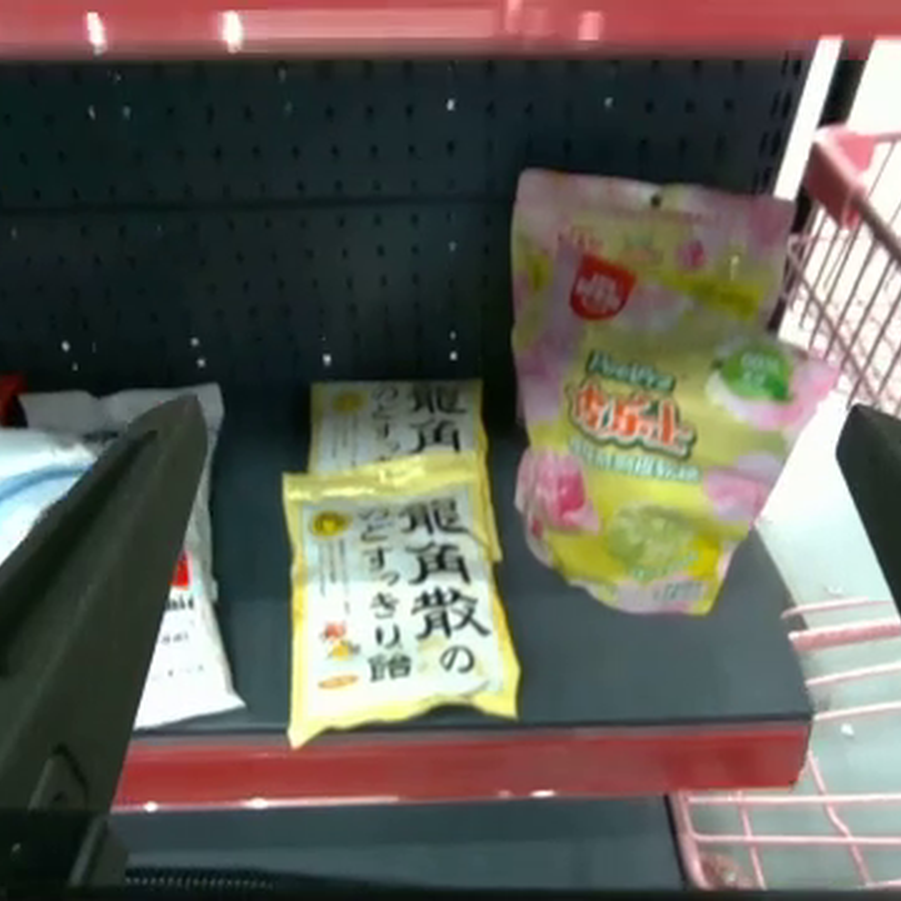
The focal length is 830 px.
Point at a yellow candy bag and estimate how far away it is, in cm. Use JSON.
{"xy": [399, 621], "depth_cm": 46.1}
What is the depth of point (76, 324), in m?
0.577
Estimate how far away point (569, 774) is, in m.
0.456
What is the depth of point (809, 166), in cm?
48.6
